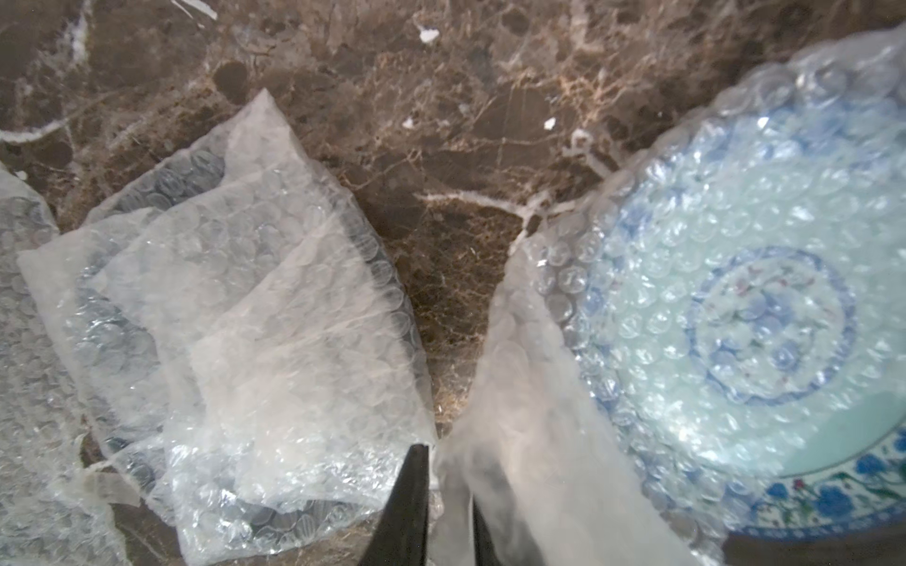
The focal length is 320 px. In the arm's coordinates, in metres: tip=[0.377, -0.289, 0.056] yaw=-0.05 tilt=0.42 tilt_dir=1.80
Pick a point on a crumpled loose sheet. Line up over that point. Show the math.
Crumpled loose sheet: at (245, 318)
Spot straight below the gripper: (460, 402)
Offset right in the picture ≈ -0.076 m
Offset up in the picture ≈ 0.037 m
Picture right, in the arm's axes = (cos(yaw), sin(yaw)) = (cos(-0.05), sin(-0.05)) = (0.999, -0.050)
Picture up, in the arm's axes = (-sin(yaw), cos(yaw)) = (0.050, 0.999)
Move = offset right * picture right + offset up * picture up = -0.076 * (0.999, -0.050) + 0.037 * (0.050, 0.999) = (-0.074, 0.041) m
Goal = tip + move = (0.377, -0.289) + (-0.074, 0.041) = (0.303, -0.248) m
Length of the move = sqrt((-0.074)^2 + 0.041^2) = 0.085 m
Lined up to begin with (within 0.02 m)? 0.085 >= 0.02, so no
